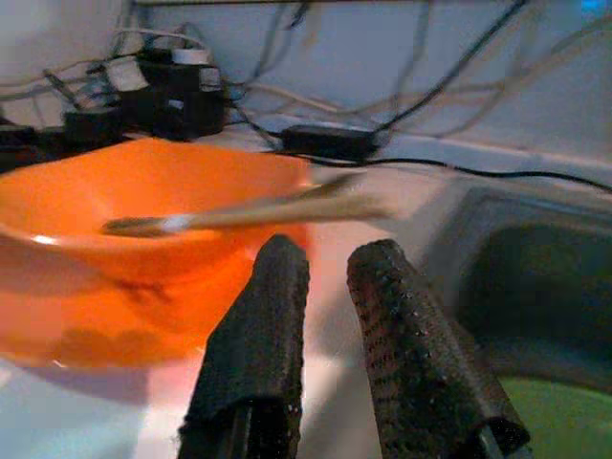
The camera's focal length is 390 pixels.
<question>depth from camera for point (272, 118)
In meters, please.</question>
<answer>0.597 m.</answer>
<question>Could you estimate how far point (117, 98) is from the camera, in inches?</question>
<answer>22.7 in.</answer>
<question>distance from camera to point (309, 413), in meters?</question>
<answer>0.168 m.</answer>
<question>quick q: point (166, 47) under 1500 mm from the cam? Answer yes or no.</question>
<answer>Yes.</answer>
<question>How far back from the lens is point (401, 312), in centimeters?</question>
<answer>7.2 cm.</answer>
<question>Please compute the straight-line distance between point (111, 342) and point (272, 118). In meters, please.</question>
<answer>0.461 m.</answer>
